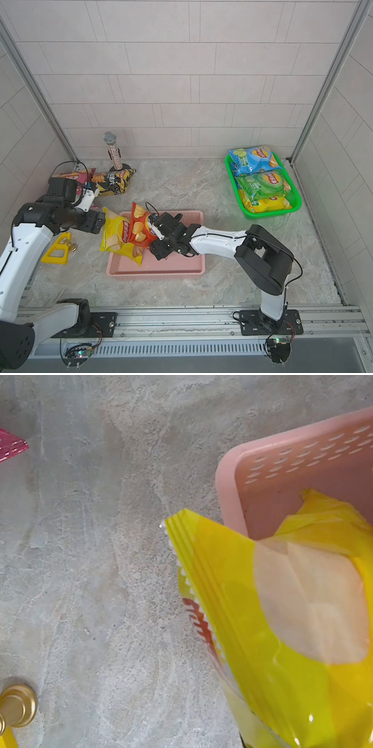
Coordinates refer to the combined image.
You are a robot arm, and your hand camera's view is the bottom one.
Please tell me the depth of the gold knob at 3,715 as seen from the camera. Use cm. No need to be exact.
=> 27 cm
How far apart, point to point, are the gold knob at 3,715 and the spot at 257,391? Use cm. No need to be exact.
=> 30 cm
From where this photo was taken, how far away is the spot at 45,624? Use cm. No need to be exact.
=> 30 cm
Is the gap between the camera and the spot at 102,502 smaller than 70 cm?
=> yes
What's the depth to the spot at 257,391? Use cm. No need to be exact.
=> 30 cm
What's the distance from my viewpoint to the spot at 134,612? Use cm. No need to be exact.
=> 30 cm
